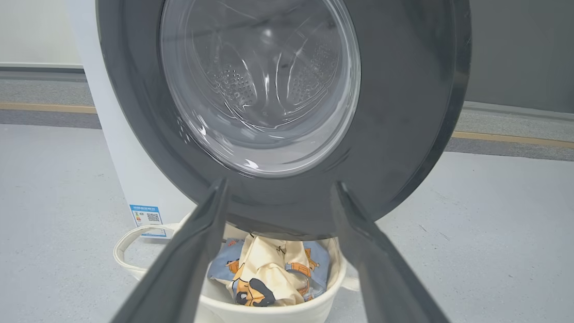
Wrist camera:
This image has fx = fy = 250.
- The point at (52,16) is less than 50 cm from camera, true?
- no
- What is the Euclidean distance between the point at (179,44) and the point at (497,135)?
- 1531 mm
